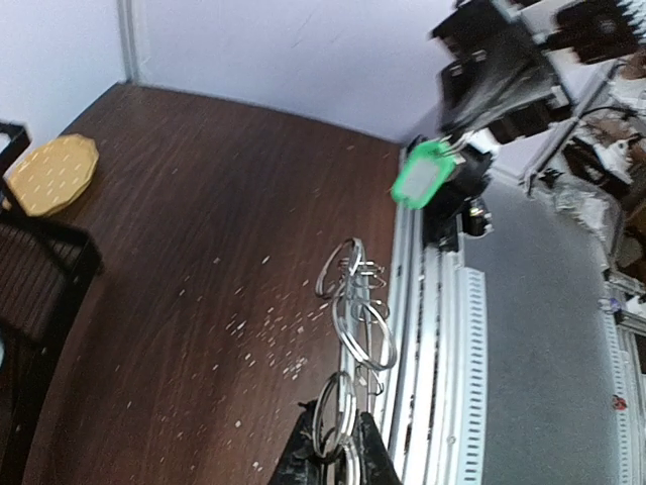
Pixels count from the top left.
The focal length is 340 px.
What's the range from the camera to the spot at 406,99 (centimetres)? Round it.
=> 65
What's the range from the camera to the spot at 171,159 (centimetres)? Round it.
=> 53
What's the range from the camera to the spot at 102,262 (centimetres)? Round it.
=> 40
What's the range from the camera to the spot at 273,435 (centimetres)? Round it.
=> 34
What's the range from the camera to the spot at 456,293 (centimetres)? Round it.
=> 50
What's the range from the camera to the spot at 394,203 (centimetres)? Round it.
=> 58
